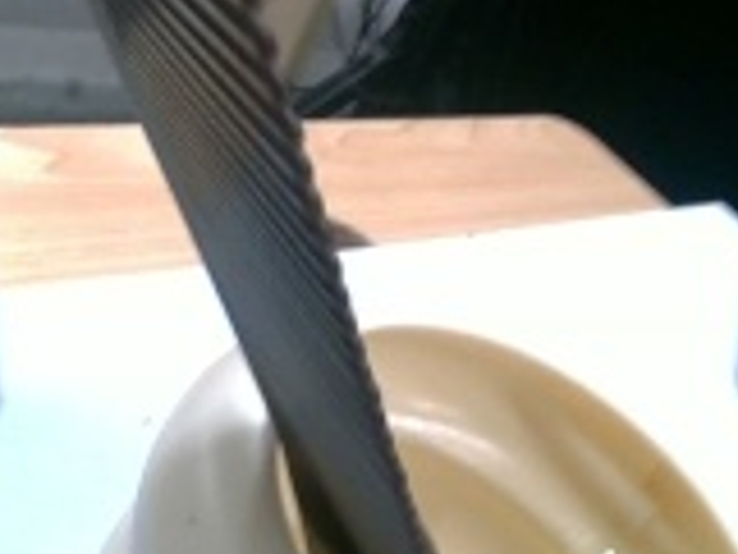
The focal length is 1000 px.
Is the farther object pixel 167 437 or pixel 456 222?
pixel 456 222

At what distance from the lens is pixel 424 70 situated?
57.16 inches

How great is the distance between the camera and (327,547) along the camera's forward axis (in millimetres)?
128

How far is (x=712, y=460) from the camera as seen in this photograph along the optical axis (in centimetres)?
36.1

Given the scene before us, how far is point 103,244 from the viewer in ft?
1.077

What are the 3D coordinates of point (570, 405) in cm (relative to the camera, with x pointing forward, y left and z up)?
(17.7, -3.4, -2.2)

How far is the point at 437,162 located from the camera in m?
0.479

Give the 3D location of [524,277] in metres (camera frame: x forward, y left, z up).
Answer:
(0.399, -0.060, 0.000)

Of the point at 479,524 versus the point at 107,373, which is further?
the point at 107,373

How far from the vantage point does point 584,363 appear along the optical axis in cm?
37.2

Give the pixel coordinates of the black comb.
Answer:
(249, 171)

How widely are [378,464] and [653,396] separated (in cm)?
31.4

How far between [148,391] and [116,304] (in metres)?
0.034

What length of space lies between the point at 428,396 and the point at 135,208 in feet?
0.674

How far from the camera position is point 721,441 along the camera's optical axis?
0.373 meters

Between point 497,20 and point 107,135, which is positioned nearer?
point 107,135

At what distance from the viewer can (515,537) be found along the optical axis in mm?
183

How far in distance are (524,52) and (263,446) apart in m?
1.348
